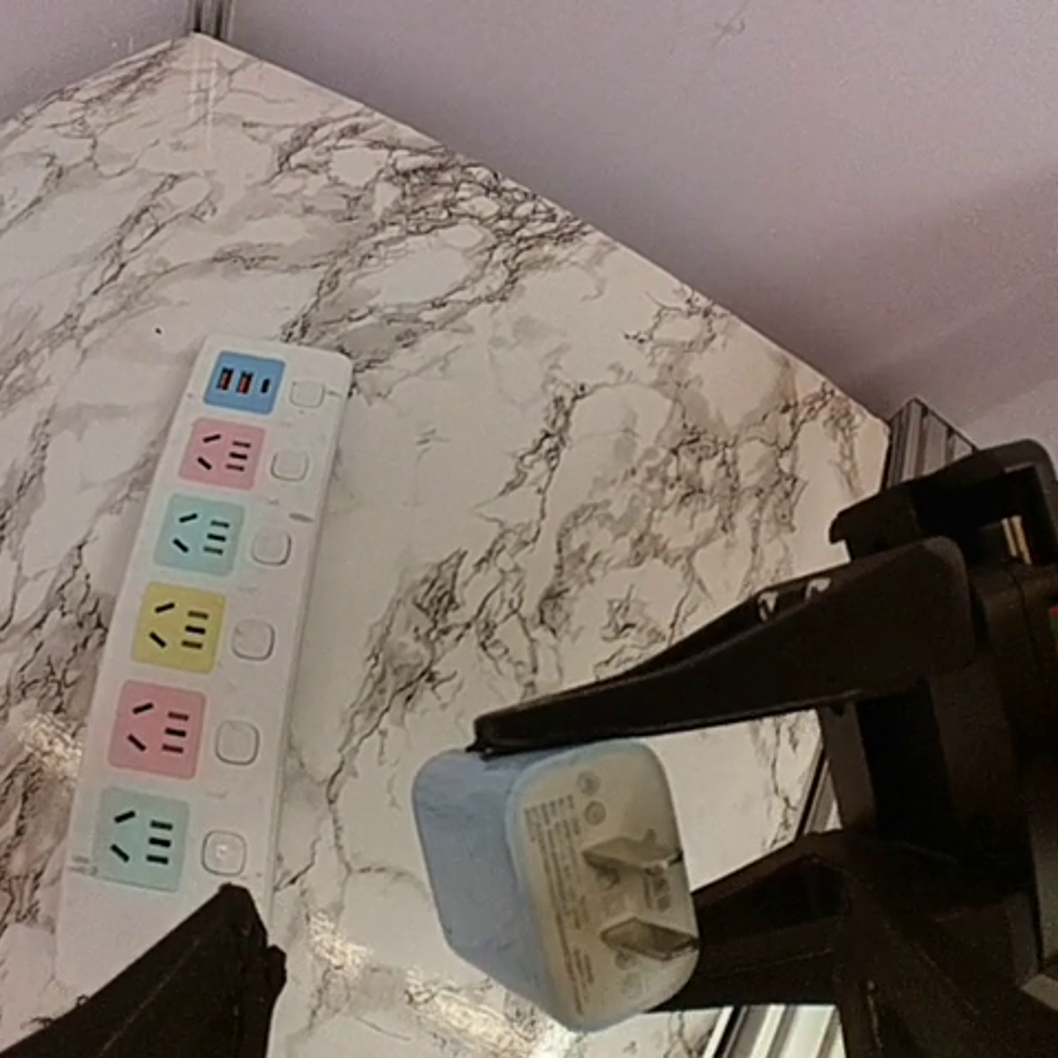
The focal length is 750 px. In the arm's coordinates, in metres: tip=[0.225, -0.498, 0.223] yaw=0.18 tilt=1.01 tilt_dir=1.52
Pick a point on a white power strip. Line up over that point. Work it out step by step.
White power strip: pixel (186, 737)
Spot straight below the gripper: (552, 932)
Error right in the image ≈ -0.080 m
Error up in the image ≈ 0.066 m
Image right, in the arm's axes = (cos(yaw), sin(yaw)) = (cos(0.18), sin(0.18)) = (0.984, 0.179)
Image up, in the arm's axes = (-sin(yaw), cos(yaw)) = (-0.179, 0.984)
Move = error right × image right + error up × image up = -0.080 × (0.984, 0.179) + 0.066 × (-0.179, 0.984) = (-0.091, 0.051) m
Goal = tip + move = (0.225, -0.498) + (-0.091, 0.051) = (0.134, -0.447) m
Distance to move = √((-0.091)² + 0.051²) = 0.104 m
Lined up already (within 0.02 m)? 0.104 ≥ 0.02, so no
